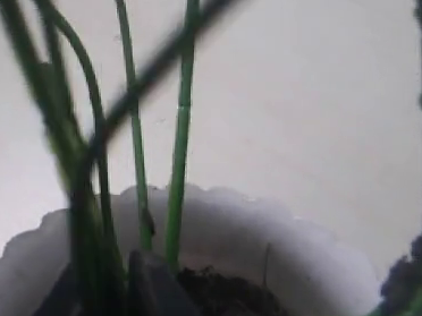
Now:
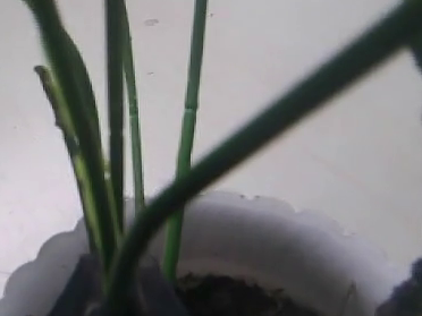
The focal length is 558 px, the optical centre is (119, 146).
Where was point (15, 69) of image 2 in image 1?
out of view
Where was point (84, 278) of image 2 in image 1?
on the gripper
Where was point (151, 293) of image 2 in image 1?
on the gripper
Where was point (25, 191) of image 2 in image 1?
out of view
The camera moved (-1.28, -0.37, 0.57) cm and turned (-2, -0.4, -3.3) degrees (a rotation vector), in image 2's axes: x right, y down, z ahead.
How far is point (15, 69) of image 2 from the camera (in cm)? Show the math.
Same point in image 1: out of view, so can't triangulate
Estimated depth ≈ 31.6 cm
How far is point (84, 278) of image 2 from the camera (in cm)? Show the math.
Same point in image 1: it moves with the camera, so can't triangulate
Estimated depth ≈ 10.3 cm
